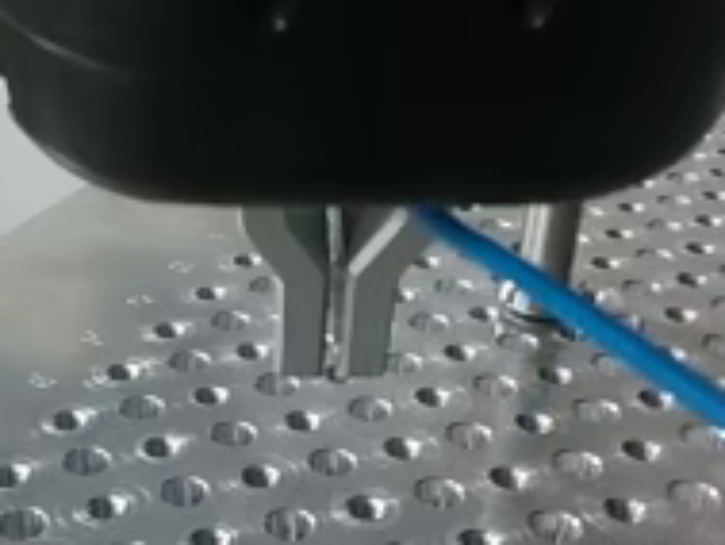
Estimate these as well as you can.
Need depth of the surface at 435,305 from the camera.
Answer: About 10.7 in from the camera.
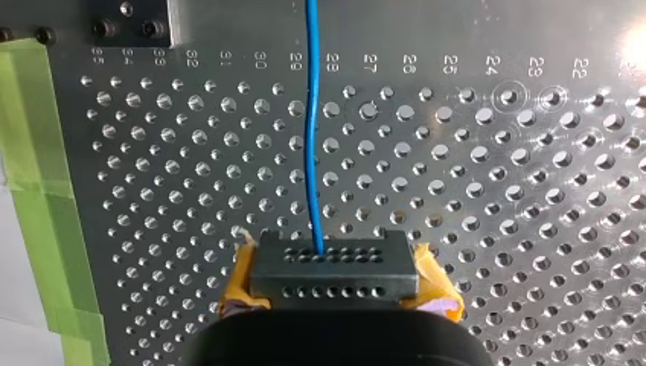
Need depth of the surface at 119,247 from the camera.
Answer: About 12.5 in from the camera.
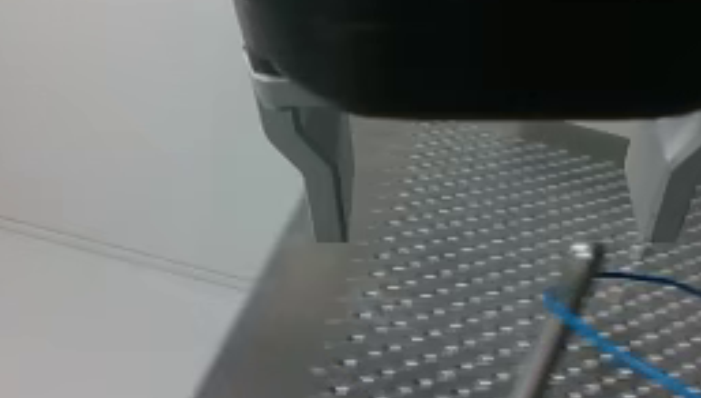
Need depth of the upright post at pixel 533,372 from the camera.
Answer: About 11.3 in from the camera.
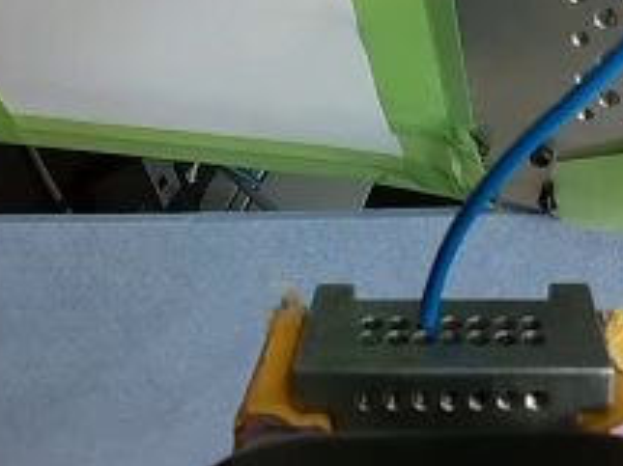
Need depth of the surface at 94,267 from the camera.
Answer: About 20.0 in from the camera.
